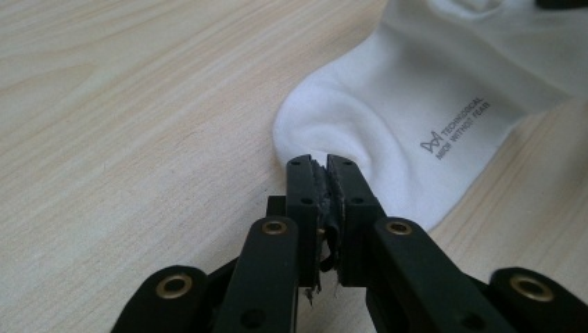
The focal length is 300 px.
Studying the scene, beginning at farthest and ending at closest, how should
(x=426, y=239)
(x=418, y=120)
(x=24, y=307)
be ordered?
(x=418, y=120)
(x=24, y=307)
(x=426, y=239)

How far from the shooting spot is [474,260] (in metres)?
0.11

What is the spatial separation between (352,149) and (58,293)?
10.9 cm

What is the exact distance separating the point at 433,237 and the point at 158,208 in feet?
0.33

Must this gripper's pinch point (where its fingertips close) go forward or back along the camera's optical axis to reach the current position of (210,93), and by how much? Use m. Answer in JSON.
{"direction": "forward", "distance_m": 0.022}

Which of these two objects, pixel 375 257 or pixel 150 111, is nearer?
pixel 375 257

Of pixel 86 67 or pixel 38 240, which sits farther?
pixel 86 67

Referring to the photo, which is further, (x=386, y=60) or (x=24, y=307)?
(x=386, y=60)

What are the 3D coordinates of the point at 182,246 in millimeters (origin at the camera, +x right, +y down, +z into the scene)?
(-39, 28, 104)

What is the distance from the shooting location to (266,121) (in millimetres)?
131

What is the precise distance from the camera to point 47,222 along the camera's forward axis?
0.10 meters

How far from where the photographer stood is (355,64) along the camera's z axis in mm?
139

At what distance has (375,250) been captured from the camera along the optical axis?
66mm

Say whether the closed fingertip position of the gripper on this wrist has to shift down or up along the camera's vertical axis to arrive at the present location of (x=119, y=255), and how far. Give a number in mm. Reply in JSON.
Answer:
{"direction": "down", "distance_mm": 23}

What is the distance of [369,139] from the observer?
0.11 m

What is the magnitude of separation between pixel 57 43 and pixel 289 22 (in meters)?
0.11

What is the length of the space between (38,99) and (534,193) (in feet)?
0.70

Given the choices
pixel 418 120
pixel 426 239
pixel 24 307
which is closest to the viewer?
pixel 426 239

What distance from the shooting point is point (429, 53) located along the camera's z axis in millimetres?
144

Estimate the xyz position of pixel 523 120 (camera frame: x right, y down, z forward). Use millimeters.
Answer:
(109, -22, 141)

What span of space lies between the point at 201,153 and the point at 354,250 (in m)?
0.07

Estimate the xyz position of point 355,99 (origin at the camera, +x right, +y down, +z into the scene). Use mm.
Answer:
(25, -28, 124)

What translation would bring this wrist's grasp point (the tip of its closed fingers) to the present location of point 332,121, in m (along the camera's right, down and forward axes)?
(0.005, -0.025, 0.004)

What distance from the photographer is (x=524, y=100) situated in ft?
0.45

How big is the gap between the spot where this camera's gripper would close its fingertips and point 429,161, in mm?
43

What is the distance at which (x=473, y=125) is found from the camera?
0.13 m
